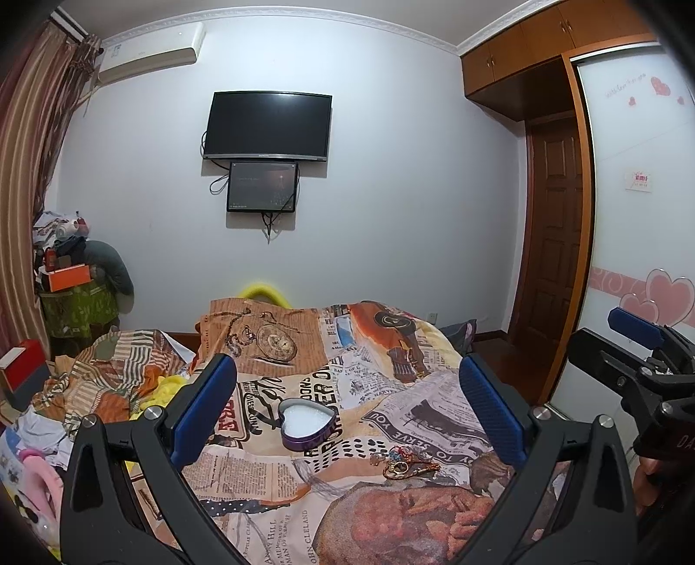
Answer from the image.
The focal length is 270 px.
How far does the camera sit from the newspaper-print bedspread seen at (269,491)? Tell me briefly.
I'd estimate 0.8 feet.
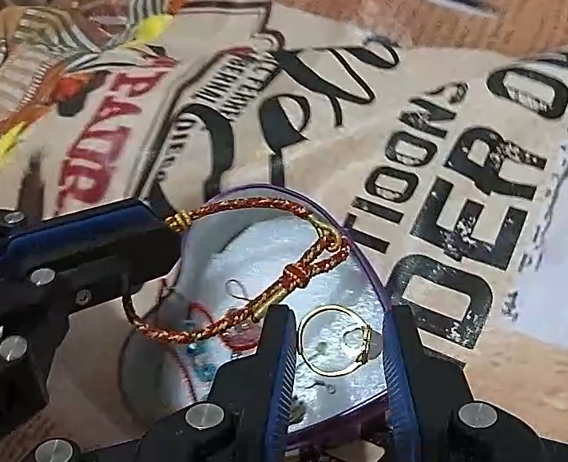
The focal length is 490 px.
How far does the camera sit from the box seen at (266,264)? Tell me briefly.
I'd estimate 0.6 feet.
